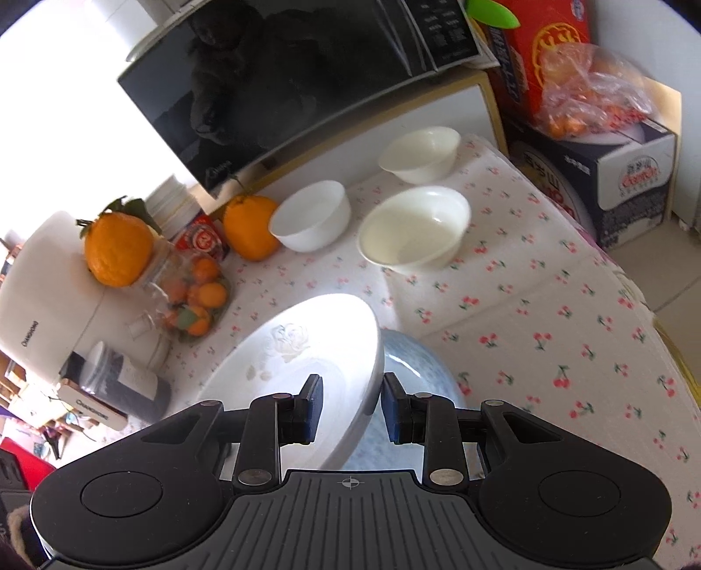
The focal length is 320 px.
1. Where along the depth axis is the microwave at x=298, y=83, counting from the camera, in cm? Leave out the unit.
35.6
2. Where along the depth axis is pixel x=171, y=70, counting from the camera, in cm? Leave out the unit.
29.8
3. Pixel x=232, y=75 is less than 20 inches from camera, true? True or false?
True
